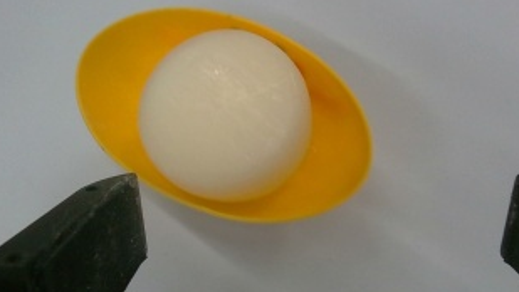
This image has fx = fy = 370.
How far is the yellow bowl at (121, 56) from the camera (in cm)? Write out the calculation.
Actual size ≈ 12.9 cm
Opposite edges: (81, 58), (366, 172)
Apparent size = √((366 - 81)² + (172 - 58)²) = 307 px
Depth = focal length × actual size / apparent size = 370 × 12.9 / 307 = 15.5 cm
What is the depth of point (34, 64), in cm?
22.8
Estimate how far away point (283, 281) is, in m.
0.173
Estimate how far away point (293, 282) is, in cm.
17.2
